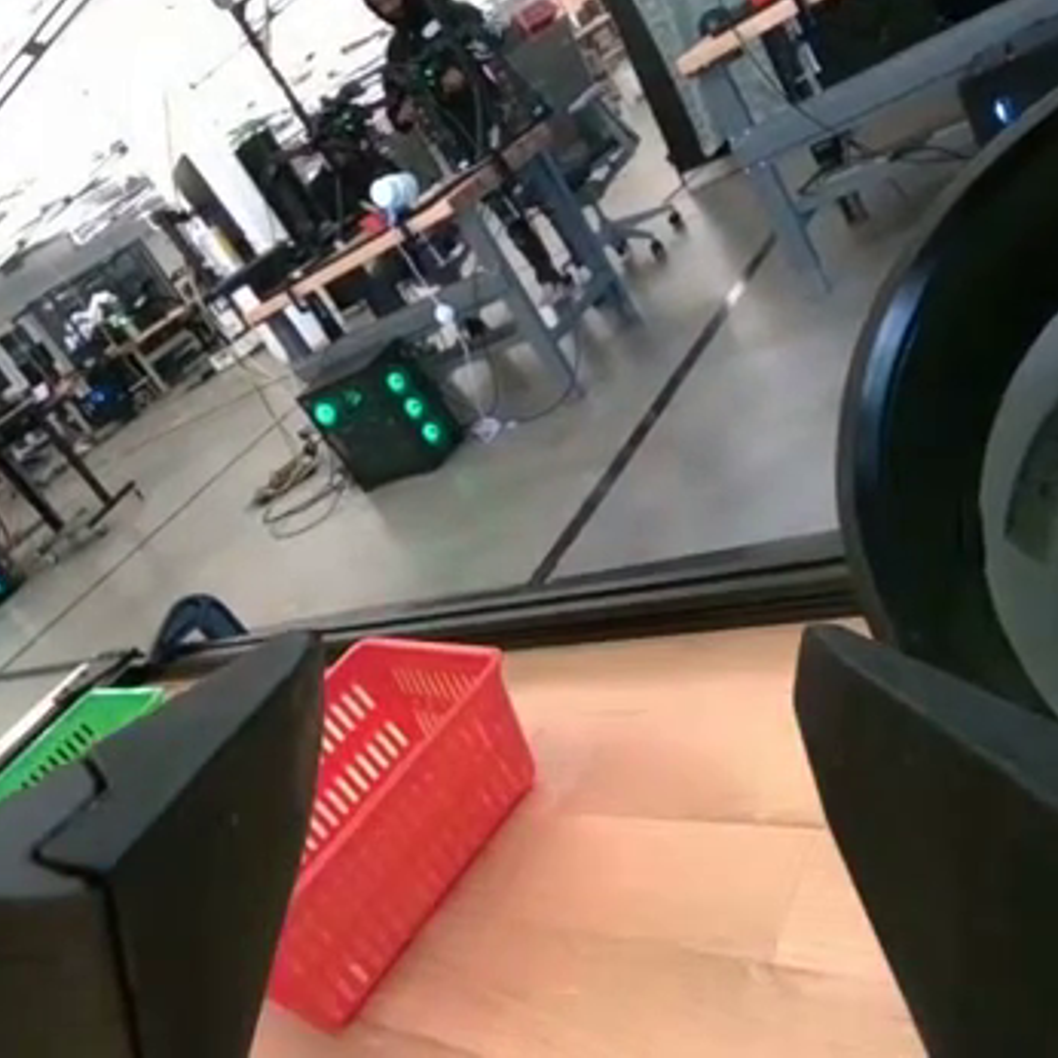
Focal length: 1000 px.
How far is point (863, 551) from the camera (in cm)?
13.9
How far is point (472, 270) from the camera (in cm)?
365.3
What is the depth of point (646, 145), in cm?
538.5
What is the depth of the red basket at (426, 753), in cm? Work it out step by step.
Physical size ≈ 12.8 cm
Edge pixels: (385, 974), (444, 646)
Apparent size = √((444 - 385)² + (974 - 646)²) = 333 px
Distance from the camera = focal length · physical size / apparent size = 1000 · 12.8 / 333 = 38.4 cm
